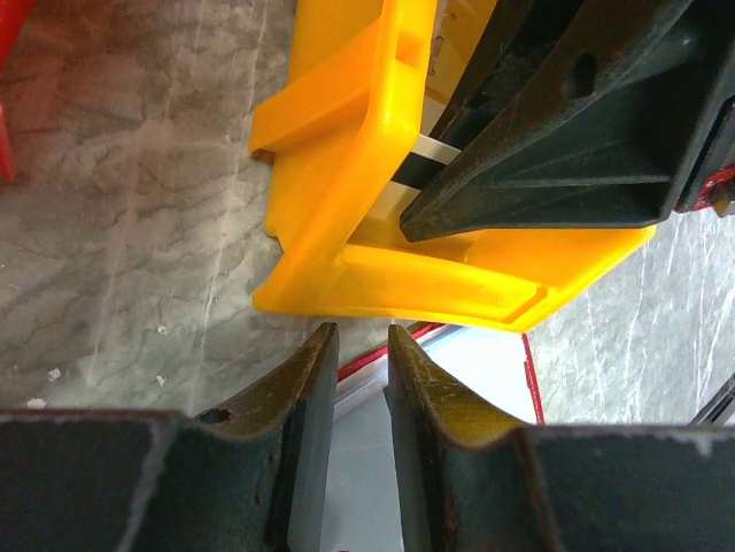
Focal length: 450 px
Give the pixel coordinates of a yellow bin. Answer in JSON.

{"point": [379, 173]}

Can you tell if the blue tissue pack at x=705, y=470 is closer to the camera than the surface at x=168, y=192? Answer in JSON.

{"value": null}

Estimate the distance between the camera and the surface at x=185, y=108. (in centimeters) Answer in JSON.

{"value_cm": 13.7}

